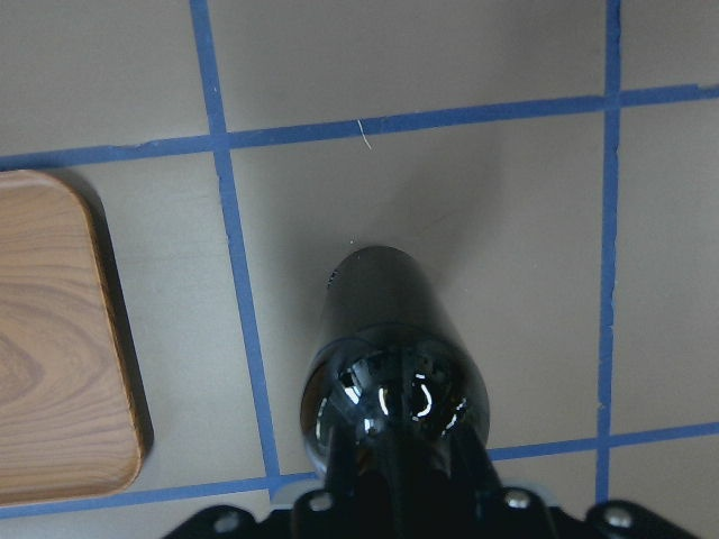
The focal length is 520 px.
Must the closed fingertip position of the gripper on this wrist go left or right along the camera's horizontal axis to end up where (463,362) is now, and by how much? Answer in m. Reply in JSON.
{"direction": "right", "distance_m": 0.026}

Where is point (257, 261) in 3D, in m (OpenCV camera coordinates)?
(-0.068, -0.005, 0.332)

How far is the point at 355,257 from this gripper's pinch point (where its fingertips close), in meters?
0.178

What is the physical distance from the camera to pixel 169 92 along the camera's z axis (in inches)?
11.97

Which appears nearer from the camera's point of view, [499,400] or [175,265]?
[175,265]

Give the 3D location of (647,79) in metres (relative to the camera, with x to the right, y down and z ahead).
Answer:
(0.172, -0.115, 0.315)

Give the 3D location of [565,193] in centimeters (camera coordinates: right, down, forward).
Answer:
(12.8, -4.8, 33.0)

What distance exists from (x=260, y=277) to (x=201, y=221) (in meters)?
0.050

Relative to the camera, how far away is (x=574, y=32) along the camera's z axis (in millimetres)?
306

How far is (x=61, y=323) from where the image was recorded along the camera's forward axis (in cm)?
33.3

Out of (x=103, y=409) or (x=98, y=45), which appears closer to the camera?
(x=98, y=45)

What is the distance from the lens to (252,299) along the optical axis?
1.109 feet

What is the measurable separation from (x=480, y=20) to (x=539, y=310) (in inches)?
7.32

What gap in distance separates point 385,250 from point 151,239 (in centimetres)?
14.7

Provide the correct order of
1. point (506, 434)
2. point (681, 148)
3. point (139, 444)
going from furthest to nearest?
point (506, 434) > point (139, 444) > point (681, 148)

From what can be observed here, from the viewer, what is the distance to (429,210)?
329mm

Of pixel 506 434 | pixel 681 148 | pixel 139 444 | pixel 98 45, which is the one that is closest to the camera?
pixel 98 45

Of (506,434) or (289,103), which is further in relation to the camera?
(506,434)

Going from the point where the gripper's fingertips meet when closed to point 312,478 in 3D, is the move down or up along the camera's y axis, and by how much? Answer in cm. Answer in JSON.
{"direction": "down", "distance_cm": 9.4}

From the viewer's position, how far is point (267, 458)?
1.207 ft

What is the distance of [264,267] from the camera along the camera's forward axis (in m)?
0.333

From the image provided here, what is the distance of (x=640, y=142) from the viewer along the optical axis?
32.4 centimetres

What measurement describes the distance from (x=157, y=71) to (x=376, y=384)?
0.231m

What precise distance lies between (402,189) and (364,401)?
173 mm

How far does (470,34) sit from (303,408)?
0.234 m

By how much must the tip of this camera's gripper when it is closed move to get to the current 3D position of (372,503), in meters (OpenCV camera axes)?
(-0.010, 0.002, -0.027)

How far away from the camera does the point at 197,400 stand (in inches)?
13.94
